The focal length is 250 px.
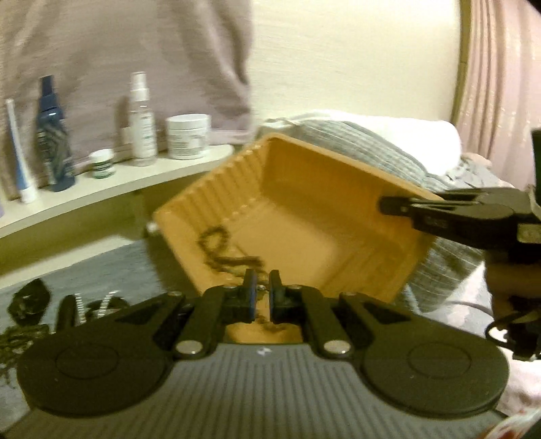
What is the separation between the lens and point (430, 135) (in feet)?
2.637

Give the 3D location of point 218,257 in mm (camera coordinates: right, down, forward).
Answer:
(-56, 53, 300)

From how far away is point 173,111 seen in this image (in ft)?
1.123

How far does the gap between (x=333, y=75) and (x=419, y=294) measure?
0.559 m

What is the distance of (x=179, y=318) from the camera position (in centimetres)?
7.9

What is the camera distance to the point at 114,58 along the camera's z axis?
246mm

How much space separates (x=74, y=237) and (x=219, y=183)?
0.840 feet

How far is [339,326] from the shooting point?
0.069 m

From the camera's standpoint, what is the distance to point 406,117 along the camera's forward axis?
0.955 m

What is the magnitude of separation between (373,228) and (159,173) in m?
0.268

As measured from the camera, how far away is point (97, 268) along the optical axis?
0.866ft

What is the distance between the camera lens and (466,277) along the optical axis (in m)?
0.273

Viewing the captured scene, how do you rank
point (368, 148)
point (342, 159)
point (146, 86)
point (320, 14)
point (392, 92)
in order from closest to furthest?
point (342, 159)
point (146, 86)
point (368, 148)
point (320, 14)
point (392, 92)

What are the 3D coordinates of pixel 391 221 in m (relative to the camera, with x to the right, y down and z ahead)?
(0.134, 0.008, 0.245)

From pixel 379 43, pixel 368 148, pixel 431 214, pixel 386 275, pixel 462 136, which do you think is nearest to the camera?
pixel 431 214

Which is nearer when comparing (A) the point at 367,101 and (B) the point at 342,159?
(B) the point at 342,159

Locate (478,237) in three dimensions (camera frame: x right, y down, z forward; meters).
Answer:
(0.133, 0.015, 0.115)

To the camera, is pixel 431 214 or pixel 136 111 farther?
pixel 136 111

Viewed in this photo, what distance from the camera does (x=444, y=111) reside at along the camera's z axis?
1366 millimetres

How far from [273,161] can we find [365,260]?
0.192 metres

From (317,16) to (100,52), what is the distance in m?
0.486

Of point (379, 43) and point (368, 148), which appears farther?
point (379, 43)

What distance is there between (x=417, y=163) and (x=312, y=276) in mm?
245
